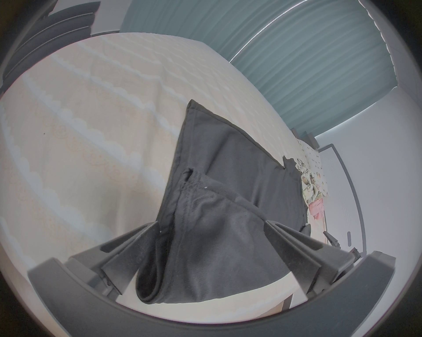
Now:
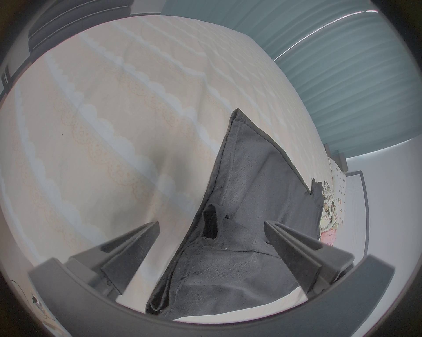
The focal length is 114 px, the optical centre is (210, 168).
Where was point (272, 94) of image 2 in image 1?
[227, 89]
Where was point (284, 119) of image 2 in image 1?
[241, 107]
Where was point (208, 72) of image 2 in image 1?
[163, 75]
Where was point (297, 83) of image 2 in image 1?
[254, 78]
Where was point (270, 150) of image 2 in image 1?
[228, 130]
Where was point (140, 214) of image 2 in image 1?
[112, 189]
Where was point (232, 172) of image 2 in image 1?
[193, 147]
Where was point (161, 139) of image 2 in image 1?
[127, 127]
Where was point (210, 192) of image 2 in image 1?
[176, 166]
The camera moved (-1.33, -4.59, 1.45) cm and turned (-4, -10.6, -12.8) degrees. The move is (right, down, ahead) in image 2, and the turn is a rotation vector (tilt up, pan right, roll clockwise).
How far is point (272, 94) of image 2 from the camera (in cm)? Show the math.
Same point in image 1: (227, 89)
Lens distortion: too large to triangulate
Depth by eye ≈ 31.0 cm
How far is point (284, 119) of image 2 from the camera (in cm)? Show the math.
Same point in image 1: (241, 107)
Lens distortion: too large to triangulate
Depth by eye ≈ 30.7 cm
